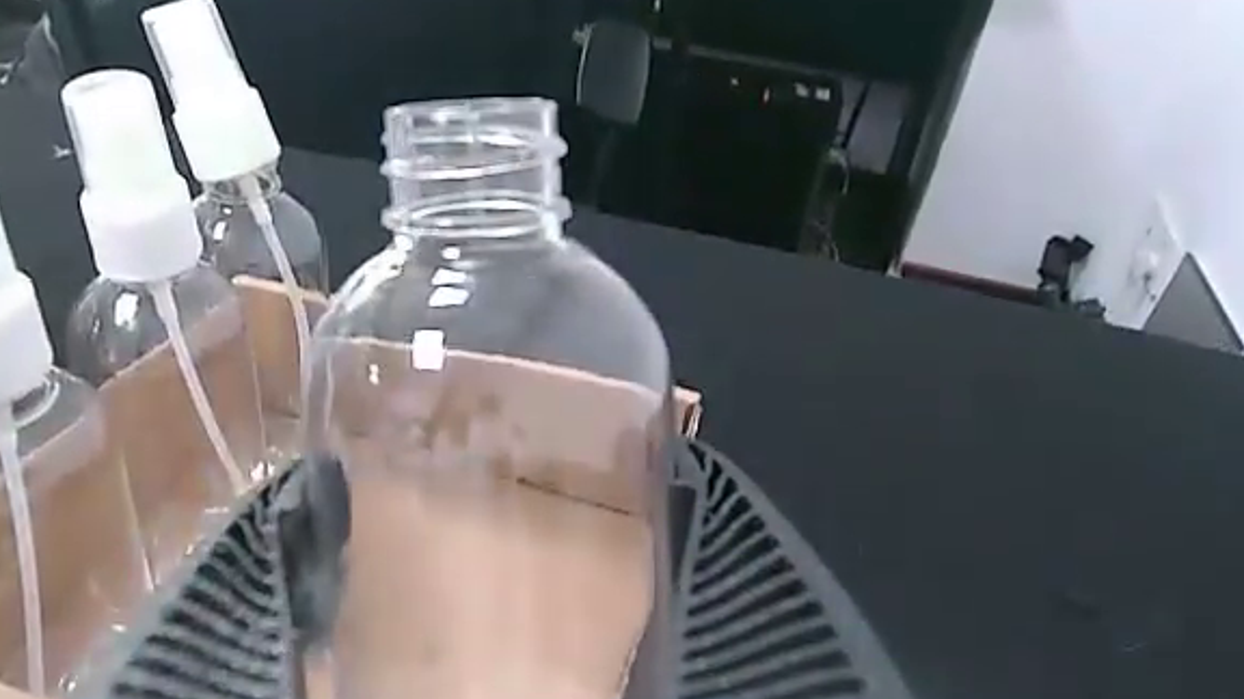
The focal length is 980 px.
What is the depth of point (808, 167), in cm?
160.0
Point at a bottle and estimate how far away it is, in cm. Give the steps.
Position in the image: (489, 400)
Edges: (313, 468), (667, 459)
Apparent size = sqrt((667 - 313)^2 + (468 - 459)^2) = 354 px
True size: about 4.1 cm
Distance = focal length * true size / apparent size = 980 * 4.1 / 354 = 11.4 cm
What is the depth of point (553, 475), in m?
0.11
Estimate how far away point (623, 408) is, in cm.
11.2
